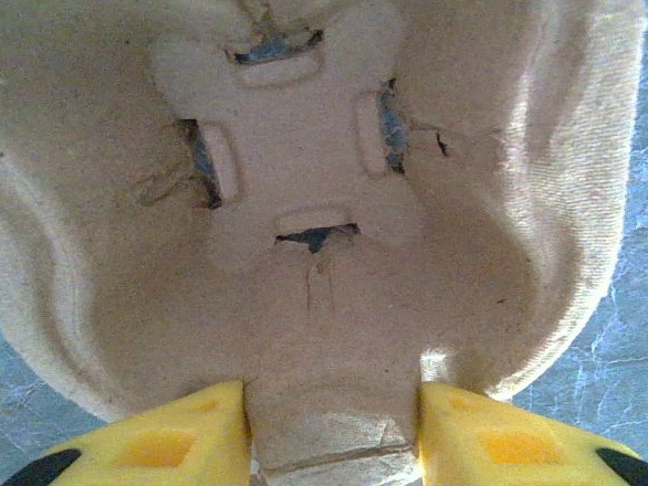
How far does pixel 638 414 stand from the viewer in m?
0.15

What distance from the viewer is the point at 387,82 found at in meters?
0.10

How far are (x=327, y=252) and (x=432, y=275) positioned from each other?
0.03 metres

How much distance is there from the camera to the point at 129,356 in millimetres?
87

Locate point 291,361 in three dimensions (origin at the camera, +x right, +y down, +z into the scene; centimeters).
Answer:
(-0.6, 2.3, 8.6)

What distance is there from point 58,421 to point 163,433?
11.2 cm

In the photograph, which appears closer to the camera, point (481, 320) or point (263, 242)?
point (481, 320)

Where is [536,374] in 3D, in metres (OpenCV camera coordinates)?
(0.039, 0.024, 0.078)

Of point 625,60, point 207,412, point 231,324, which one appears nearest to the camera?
point 625,60

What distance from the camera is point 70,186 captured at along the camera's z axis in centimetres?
7.5

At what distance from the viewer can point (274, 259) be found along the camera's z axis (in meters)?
0.11

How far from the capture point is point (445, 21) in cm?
7.2

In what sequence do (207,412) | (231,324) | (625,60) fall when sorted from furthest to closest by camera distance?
(231,324) → (207,412) → (625,60)

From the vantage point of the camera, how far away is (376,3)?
3.48 inches

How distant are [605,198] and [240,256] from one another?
0.08m

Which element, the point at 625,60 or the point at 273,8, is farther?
the point at 273,8

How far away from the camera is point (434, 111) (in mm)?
79

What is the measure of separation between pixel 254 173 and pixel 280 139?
1.1 centimetres

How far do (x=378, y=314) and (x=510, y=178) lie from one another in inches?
1.60

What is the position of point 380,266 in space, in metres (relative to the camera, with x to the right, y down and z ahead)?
(0.014, 0.006, 0.103)

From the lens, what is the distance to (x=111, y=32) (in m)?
0.08

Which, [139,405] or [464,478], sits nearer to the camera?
[464,478]

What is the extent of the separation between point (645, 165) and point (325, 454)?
113 mm
